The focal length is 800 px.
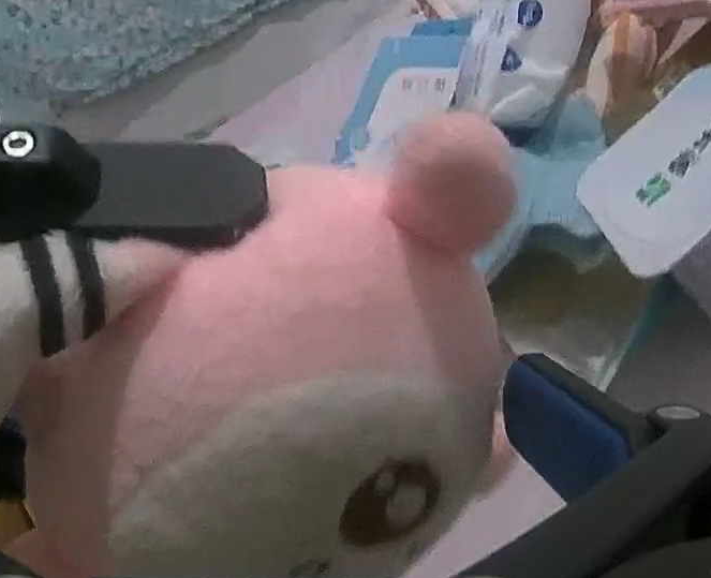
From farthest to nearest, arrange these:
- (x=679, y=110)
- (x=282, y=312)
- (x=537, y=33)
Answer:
1. (x=537, y=33)
2. (x=679, y=110)
3. (x=282, y=312)

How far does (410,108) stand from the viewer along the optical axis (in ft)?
1.40

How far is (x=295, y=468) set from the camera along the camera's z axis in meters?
0.12

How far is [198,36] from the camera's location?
1948 mm

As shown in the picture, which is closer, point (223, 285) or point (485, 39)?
point (223, 285)

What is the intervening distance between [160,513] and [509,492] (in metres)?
0.17

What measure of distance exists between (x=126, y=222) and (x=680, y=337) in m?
0.20

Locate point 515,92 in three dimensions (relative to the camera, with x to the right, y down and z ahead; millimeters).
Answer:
(70, -83, 336)

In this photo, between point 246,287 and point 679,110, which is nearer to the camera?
point 246,287

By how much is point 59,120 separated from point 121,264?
2.10 meters

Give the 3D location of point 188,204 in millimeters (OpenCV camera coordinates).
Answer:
(-26, -13, 122)

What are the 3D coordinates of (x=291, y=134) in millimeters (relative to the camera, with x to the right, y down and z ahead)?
(-52, -127, 651)

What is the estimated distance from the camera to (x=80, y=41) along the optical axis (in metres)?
1.92

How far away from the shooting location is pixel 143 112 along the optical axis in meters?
2.05

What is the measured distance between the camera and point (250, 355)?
117 mm

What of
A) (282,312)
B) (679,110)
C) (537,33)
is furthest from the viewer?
(537,33)

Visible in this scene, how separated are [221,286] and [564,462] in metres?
0.06

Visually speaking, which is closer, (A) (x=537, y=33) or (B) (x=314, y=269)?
(B) (x=314, y=269)

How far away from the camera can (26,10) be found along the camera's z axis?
6.102 feet

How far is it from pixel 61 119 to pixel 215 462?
2.10 m

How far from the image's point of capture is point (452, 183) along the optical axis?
0.12 meters

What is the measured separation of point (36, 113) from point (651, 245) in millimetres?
2068

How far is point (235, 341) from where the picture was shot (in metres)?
0.12
